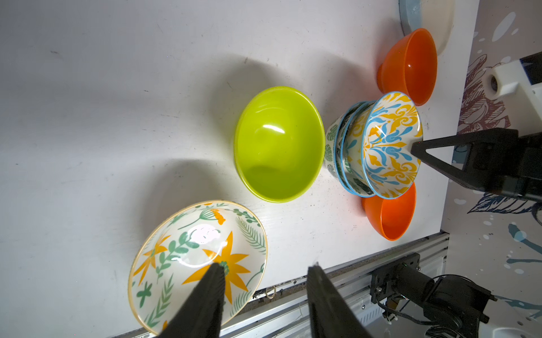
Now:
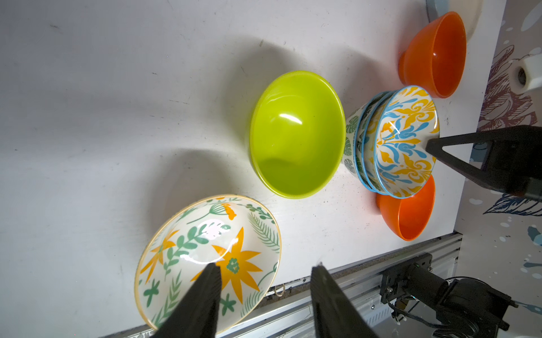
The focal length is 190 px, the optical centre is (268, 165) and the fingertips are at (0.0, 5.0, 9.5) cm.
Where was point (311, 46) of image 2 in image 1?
[293, 61]
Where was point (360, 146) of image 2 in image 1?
[339, 153]
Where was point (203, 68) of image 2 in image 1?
[192, 85]
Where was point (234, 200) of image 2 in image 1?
[222, 205]
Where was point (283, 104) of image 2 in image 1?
[267, 115]
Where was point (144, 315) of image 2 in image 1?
[137, 316]
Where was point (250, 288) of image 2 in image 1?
[239, 289]
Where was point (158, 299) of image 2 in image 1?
[150, 301]
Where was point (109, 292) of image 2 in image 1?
[104, 297]
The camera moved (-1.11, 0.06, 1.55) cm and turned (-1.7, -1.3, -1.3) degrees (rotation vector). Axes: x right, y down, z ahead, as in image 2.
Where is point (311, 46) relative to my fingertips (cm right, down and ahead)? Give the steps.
Match in image 1: (293, 61)
Lens distortion: small
Corrected for the turn = (293, 61) rotated by (1.7, 1.3, 1.3) degrees = (300, 54)
Parallax in x = 300 - 311 = -11 px
Pixels from centre = 300 - 268 = 32 px
Depth = (focal length * move right - pixels from centre * move ahead) / parallax = (190 * (-1.11) - 32 * 1.55) / (-11) = (-210.9 - 49.6) / (-11) = -260.5 / (-11) = 23.7 cm
Right of the camera ≈ 5.4 cm
Down from the camera ≈ -14.0 cm
Offset = (right, down, depth) - fingertips = (5.4, -14.0, 23.7) - (0.0, 5.0, 9.5) = (5.4, -19.0, 14.2) cm
Is that point where the fingertips would close? no
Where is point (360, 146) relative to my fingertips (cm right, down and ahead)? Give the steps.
Match in image 1: (339, 153)
Lens distortion: small
Corrected for the turn = (339, 153) rotated by (1.7, 1.3, 1.3) degrees = (344, 149)
Parallax in x = 344 - 360 = -16 px
Pixels from centre = 344 - 268 = 76 px
Depth = (focal length * move right - pixels from centre * move ahead) / parallax = (190 * (-1.11) - 76 * 1.55) / (-16) = (-210.9 - 117.8) / (-16) = -328.7 / (-16) = 20.5 cm
Right of the camera ≈ 10.0 cm
Down from the camera ≈ -1.9 cm
Offset = (right, down, depth) - fingertips = (10.0, -1.9, 20.5) - (0.0, 5.0, 9.5) = (10.0, -6.9, 11.0) cm
Is that point where the fingertips would close? no
